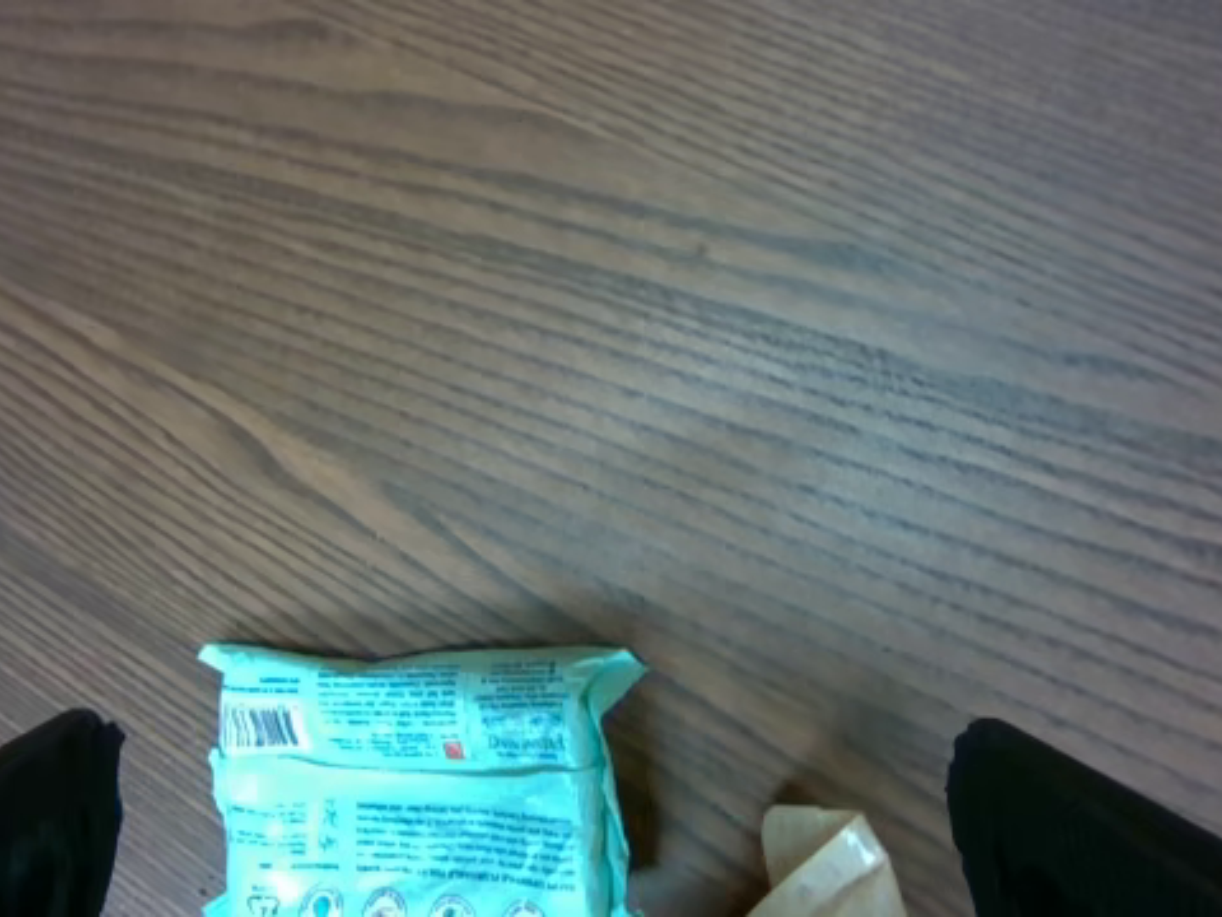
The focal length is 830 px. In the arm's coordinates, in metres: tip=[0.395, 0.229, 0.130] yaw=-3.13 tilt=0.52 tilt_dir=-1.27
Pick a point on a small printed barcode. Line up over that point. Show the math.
Small printed barcode: pixel (260, 727)
Spot straight below the gripper: (635, 612)
Error right in the picture ≈ -0.102 m
Error up in the picture ≈ -0.032 m
Picture right, in the arm's axes = (cos(yaw), sin(yaw)) = (cos(-3.13), sin(-3.13)) = (-1.000, -0.012)
Picture up, in the arm's axes = (-sin(yaw), cos(yaw)) = (0.012, -1.000)
Move = error right × picture right + error up × picture up = -0.102 × (-1.000, -0.012) + (-0.032) × (0.012, -1.000) = (0.102, 0.033) m
New position = tip + move = (0.395, 0.229) + (0.102, 0.033) = (0.497, 0.262) m
Distance to move = √(0.102² + 0.033²) = 0.107 m
Lined up before moving (within 0.02 m)? 0.107 ≥ 0.02, so no
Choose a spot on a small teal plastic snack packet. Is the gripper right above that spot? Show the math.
Small teal plastic snack packet: pixel (413, 773)
Spot straight below the gripper: (635, 612)
Error right in the picture ≈ -0.055 m
Error up in the picture ≈ -0.039 m
Picture right, in the arm's axes = (cos(yaw), sin(yaw)) = (cos(-3.13), sin(-3.13)) = (-1.000, -0.012)
Picture up, in the arm's axes = (-sin(yaw), cos(yaw)) = (0.012, -1.000)
Move = error right × picture right + error up × picture up = -0.055 × (-1.000, -0.012) + (-0.039) × (0.012, -1.000) = (0.055, 0.040) m
New position = tip + move = (0.395, 0.229) + (0.055, 0.040) = (0.450, 0.269) m
Distance to move = √(0.055² + 0.040²) = 0.068 m
Lined up (within 0.02 m)? 0.068 ≥ 0.02, so no
